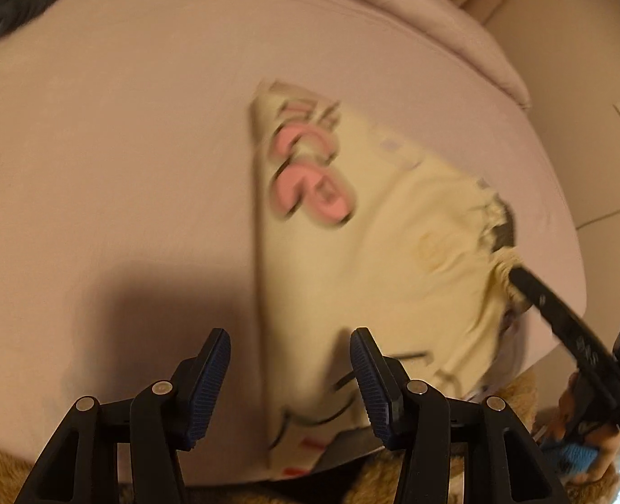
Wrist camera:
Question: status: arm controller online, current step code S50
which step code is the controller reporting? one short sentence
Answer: The controller is reporting step code S50.

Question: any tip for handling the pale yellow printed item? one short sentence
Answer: Grip it by the edge and move slowly so it doesn't bunch up.

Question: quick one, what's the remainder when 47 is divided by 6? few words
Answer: remainder of 5

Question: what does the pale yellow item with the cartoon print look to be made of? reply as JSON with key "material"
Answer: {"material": "soft fabric"}

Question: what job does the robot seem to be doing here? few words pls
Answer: folding or straightening a garment

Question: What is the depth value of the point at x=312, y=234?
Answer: Looks like 5.4 inches.

